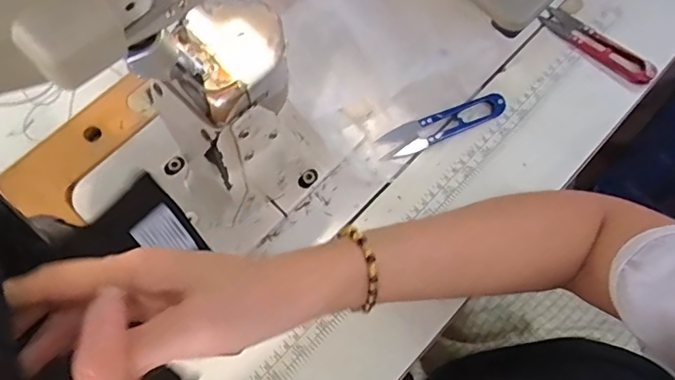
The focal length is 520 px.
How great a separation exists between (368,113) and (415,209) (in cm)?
9.6

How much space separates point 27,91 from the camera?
0.491m

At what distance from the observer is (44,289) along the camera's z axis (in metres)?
0.224

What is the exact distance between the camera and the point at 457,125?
1.458ft

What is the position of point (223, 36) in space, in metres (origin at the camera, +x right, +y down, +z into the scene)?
(-0.058, -0.078, 0.269)

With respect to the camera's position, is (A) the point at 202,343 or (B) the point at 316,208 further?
(B) the point at 316,208

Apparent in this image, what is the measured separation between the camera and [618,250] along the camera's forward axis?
0.304 meters

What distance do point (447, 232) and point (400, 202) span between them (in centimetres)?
12.1

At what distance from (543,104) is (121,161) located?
363mm

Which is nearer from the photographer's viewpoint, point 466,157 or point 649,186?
point 466,157

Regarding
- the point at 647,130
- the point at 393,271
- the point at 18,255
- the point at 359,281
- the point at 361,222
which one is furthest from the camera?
the point at 647,130

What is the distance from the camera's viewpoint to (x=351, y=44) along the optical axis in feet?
1.419

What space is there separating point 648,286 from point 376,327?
0.181m

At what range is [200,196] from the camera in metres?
0.414

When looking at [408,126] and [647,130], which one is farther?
[647,130]

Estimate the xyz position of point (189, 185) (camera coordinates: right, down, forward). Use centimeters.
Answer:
(-11.8, -0.4, 41.6)

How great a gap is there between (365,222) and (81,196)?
22.8 cm

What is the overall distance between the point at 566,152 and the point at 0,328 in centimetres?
42.4

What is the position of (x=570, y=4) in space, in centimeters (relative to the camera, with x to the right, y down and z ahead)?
(22.4, -17.8, 49.4)

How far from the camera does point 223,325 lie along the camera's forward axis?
8.46 inches

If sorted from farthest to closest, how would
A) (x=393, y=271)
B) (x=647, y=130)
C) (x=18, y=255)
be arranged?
(x=647, y=130) → (x=393, y=271) → (x=18, y=255)

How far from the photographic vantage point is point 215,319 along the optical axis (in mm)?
213

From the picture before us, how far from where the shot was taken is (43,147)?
43.6 cm
